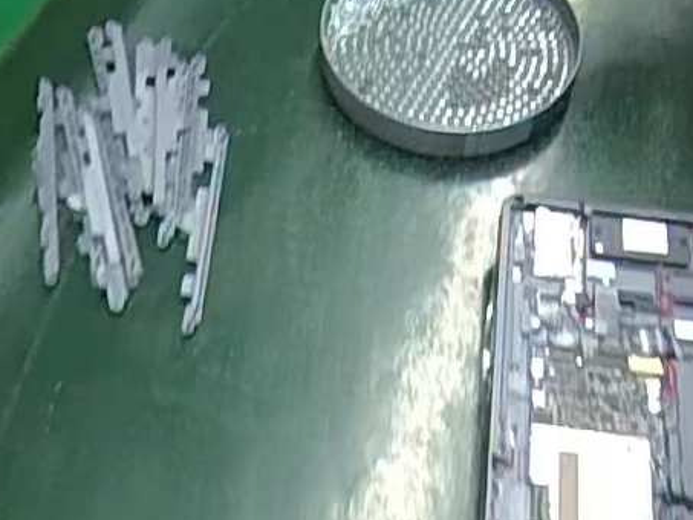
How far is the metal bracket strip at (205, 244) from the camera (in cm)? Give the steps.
Opposite edges: (218, 124), (185, 337)
Real span ≈ 8.6 cm
Apparent span = √((218 - 185)² + (337 - 124)²) = 216 px
Focal length ≈ 870 px
Distance = focal length · real span / apparent span = 870 · 8.6 / 216 = 34.6 cm
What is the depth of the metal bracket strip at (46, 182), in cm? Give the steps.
Opposite edges: (42, 77), (50, 288)
Real span ≈ 8.3 cm
Apparent span = √((50 - 42)² + (288 - 77)²) = 211 px
Distance = focal length · real span / apparent span = 870 · 8.3 / 211 = 34.2 cm
